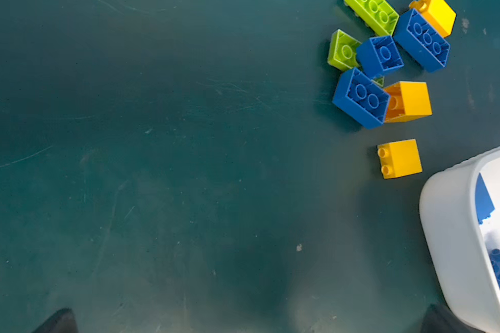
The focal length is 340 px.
Query: is the blue brick at column 362, row 99 less than 12 centimeters across
Answer yes or no.
Result: yes
Query: Down or up: in the picture, where is the yellow brick at column 399, row 154 compared with the blue brick at column 362, row 99?
Result: down
Query: Centring the yellow brick at column 399, row 154 horizontally in the frame: does it need to travel right or left?
Result: left
